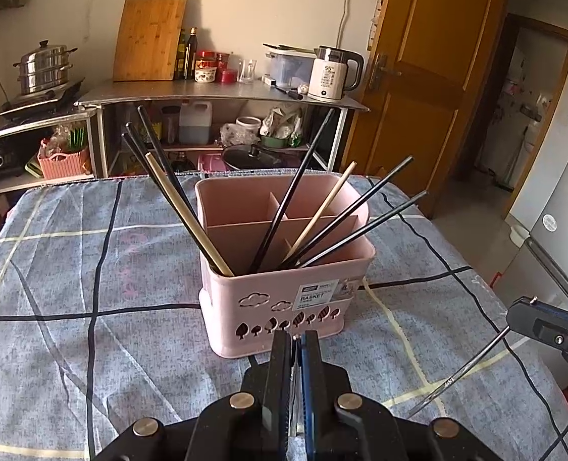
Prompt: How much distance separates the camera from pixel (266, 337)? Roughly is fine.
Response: Approximately 29 cm

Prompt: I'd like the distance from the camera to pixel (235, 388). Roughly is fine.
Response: Approximately 25 cm

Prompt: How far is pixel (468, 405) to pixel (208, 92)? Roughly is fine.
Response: Approximately 126 cm

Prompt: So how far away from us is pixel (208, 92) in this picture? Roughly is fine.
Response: Approximately 114 cm

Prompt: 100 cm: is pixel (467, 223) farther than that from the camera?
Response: Yes

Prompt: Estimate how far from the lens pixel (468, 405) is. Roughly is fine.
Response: Approximately 25 cm

